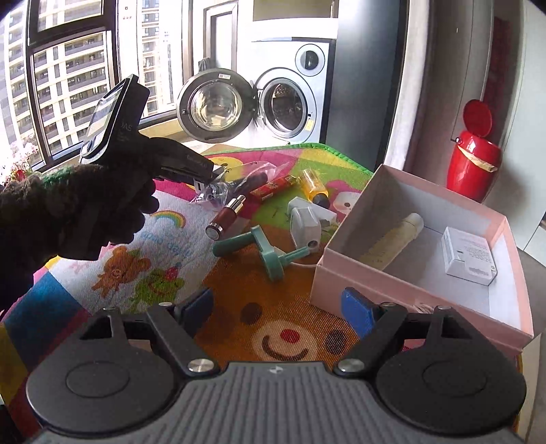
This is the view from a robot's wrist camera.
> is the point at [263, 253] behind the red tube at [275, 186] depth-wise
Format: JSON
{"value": false}
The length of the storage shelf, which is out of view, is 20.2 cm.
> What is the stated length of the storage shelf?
20.2 cm
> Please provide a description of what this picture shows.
A black robotic arm reaches over a table holding assorted small objects and a large open bin, with a front-loading washing machine and windows in the background.
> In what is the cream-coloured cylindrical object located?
In the large open bin.
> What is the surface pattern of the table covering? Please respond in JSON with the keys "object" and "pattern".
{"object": "table covering", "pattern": "multicoloured"}
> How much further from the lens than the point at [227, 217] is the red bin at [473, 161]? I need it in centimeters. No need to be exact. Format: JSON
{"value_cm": 54}
